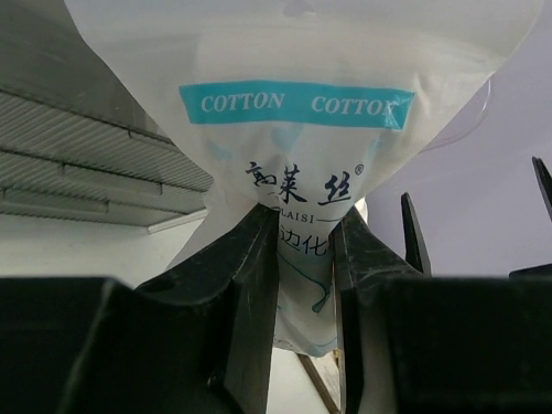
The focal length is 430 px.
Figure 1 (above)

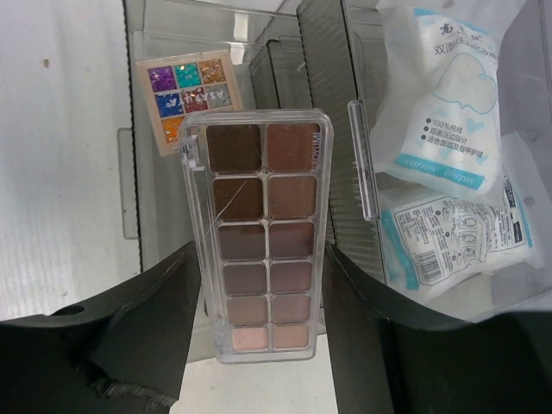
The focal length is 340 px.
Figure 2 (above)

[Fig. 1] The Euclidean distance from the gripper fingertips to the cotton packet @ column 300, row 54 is 0.063 meters.
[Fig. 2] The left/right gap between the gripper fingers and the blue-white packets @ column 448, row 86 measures 0.114 meters right.
